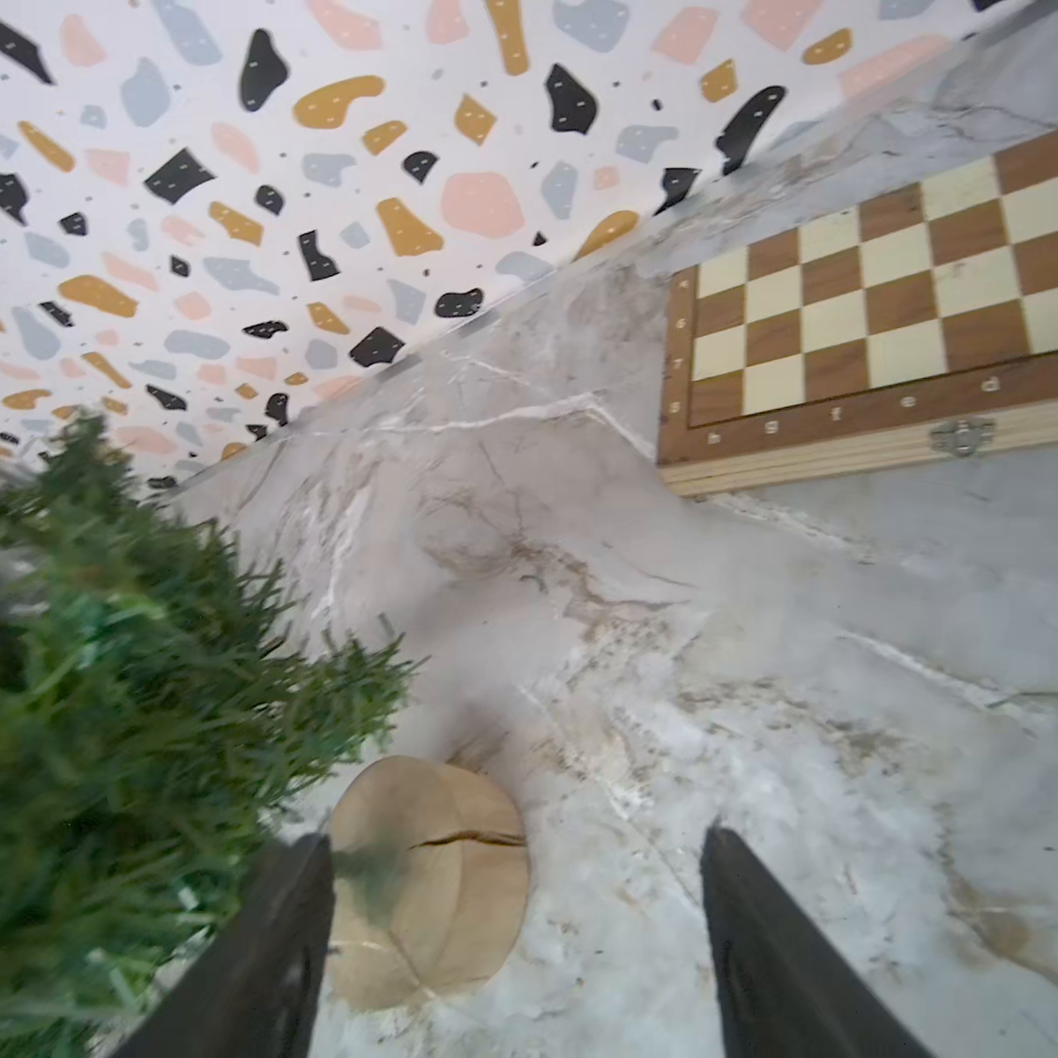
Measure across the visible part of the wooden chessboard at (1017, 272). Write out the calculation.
Physical span ~ 12.1 cm
Endpoints: (1000, 152), (1043, 441)
Span in the image = sqrt((1043 - 1000)**2 + (441 - 152)**2) = 292 px
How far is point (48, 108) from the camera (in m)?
0.401
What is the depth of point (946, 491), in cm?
24.0
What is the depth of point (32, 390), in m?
0.629
